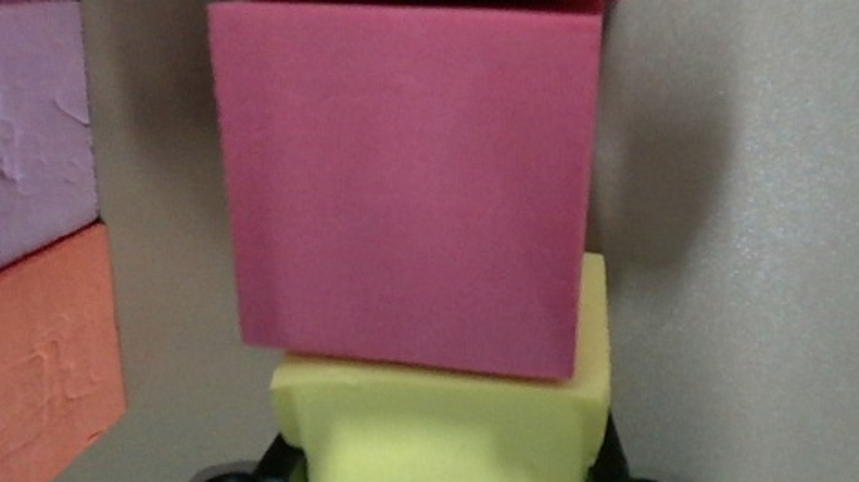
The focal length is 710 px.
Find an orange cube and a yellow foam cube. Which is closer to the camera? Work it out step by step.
Orange cube: at (11, 380), depth: about 16.7 cm
Yellow foam cube: at (449, 470), depth: about 12.8 cm
Compare the depths: 12.8 < 16.7
Answer: yellow foam cube
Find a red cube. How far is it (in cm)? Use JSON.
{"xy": [402, 187], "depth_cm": 11.0}
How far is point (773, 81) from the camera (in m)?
0.154
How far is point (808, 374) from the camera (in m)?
0.175
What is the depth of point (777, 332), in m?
0.173
